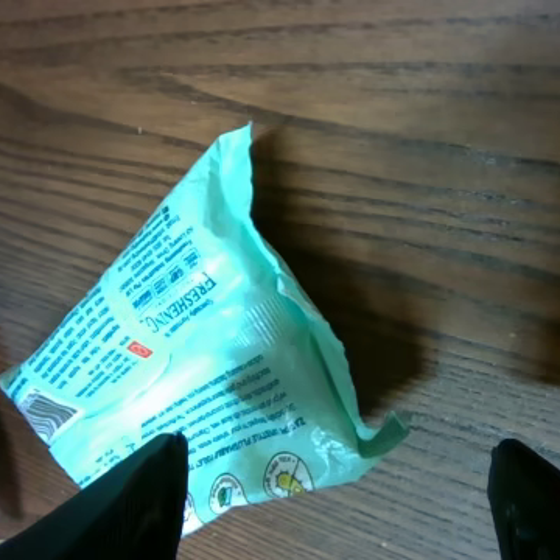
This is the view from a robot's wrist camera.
Q: If the image gets a direction arrow showing which way the barcode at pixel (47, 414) must move to reach the gripper, does it point left or right?
A: Right.
Q: Suppose the barcode was accidentally set down in the snack pouch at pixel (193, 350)'s spot. To return it, should it go left or right in this view?
A: Left.
